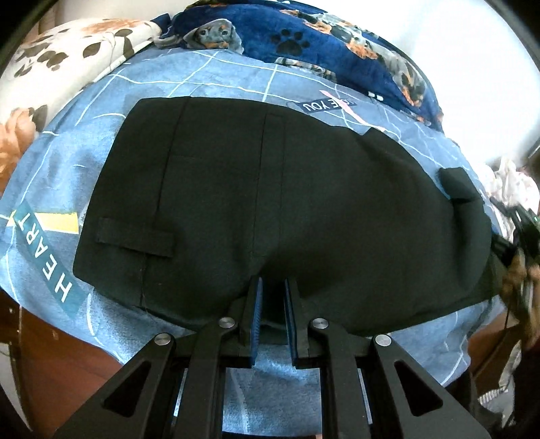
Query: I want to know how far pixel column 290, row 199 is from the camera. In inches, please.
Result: 5.3 inches
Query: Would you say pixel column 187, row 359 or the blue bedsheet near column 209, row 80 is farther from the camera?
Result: The blue bedsheet near column 209, row 80
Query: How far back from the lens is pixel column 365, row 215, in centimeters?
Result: 15.4 centimeters
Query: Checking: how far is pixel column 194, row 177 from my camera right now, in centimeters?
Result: 12.0 centimeters
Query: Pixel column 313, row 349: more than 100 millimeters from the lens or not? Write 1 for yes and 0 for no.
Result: 0
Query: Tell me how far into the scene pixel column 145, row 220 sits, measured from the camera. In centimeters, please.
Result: 10.4 centimeters
